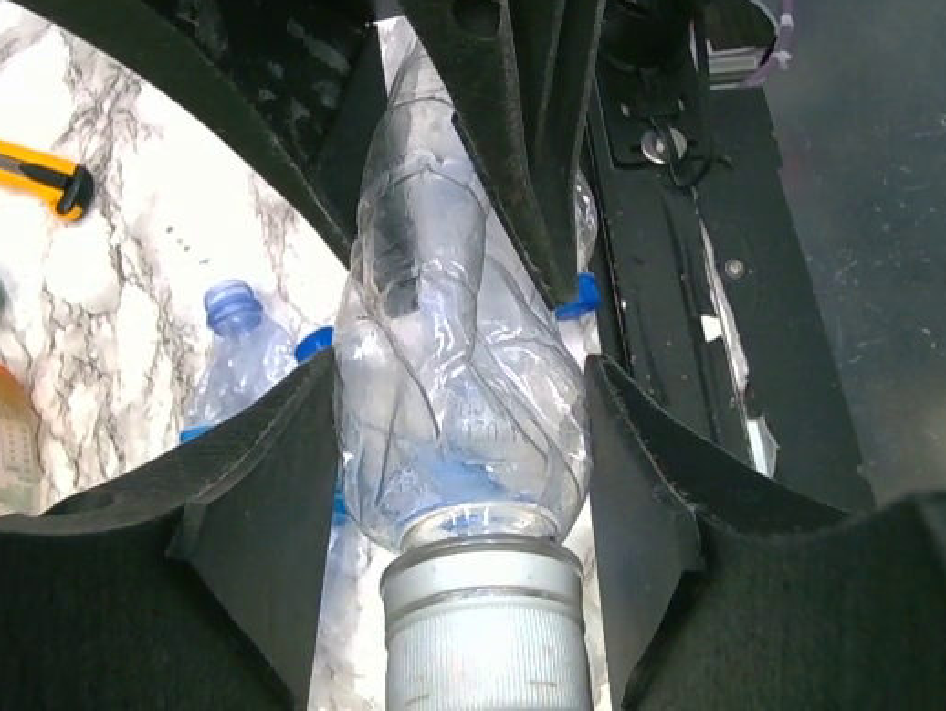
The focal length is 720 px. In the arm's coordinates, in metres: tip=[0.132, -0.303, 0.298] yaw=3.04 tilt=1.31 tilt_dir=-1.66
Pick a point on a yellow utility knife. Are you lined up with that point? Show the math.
Yellow utility knife: pixel (59, 181)
Spot straight below the gripper: (464, 371)
Offset right in the image ≈ -0.297 m
Offset up in the image ≈ 0.213 m
Image right, in the arm's axes = (cos(yaw), sin(yaw)) = (cos(3.04), sin(3.04)) = (-0.995, 0.101)
Image up, in the arm's axes = (-sin(yaw), cos(yaw)) = (-0.101, -0.995)
Move = offset right * image right + offset up * image up = -0.297 * (-0.995, 0.101) + 0.213 * (-0.101, -0.995) = (0.274, -0.242) m
Goal = tip + move = (0.132, -0.303) + (0.274, -0.242) = (0.406, -0.545) m
Length of the move = sqrt(0.274^2 + (-0.242)^2) = 0.366 m
Lined up (within 0.02 m)? 0.366 >= 0.02, so no
